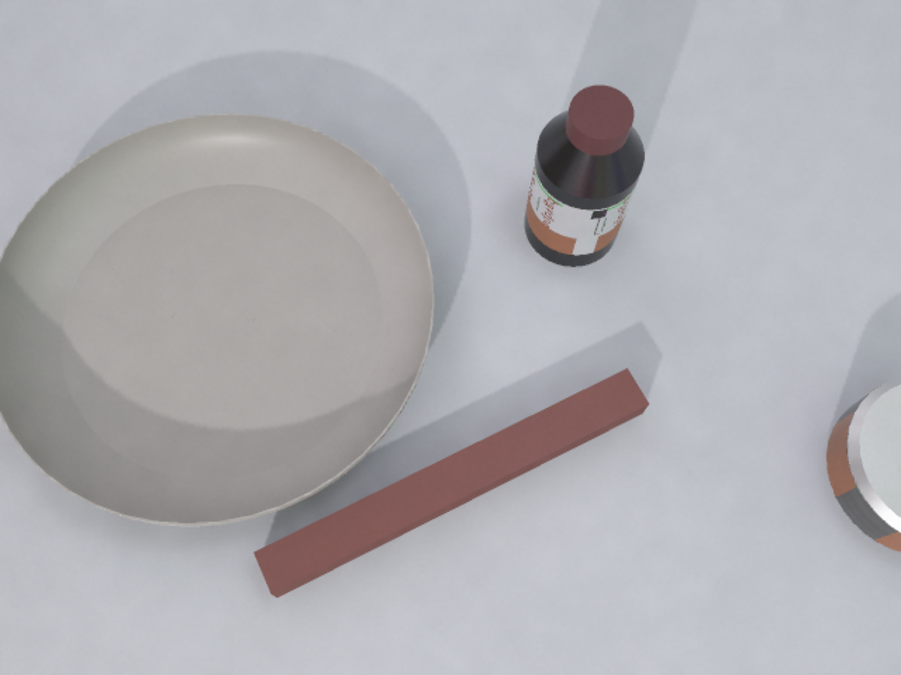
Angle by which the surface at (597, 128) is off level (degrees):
0
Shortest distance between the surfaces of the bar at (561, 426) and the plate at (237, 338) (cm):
1.2
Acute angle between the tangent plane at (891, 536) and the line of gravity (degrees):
1
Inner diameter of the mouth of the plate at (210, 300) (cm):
22.6
